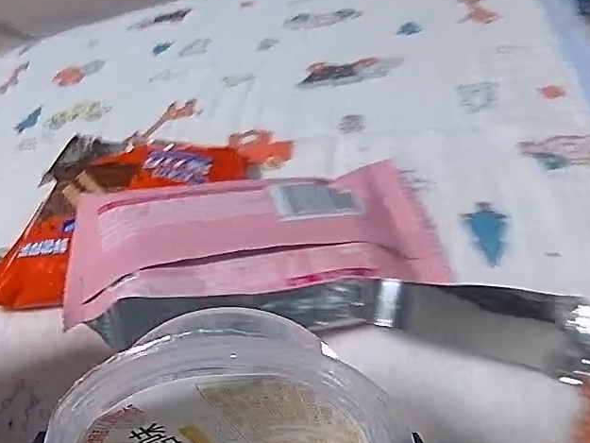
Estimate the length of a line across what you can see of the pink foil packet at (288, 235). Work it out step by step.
Actual size: about 12.7 cm
Opposite edges: (70, 261), (427, 219)
Size in the image = sqrt((427 - 70)^2 + (261 - 219)^2) = 359 px
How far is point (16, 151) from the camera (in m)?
0.349
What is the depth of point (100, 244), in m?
0.192
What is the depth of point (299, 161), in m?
0.257
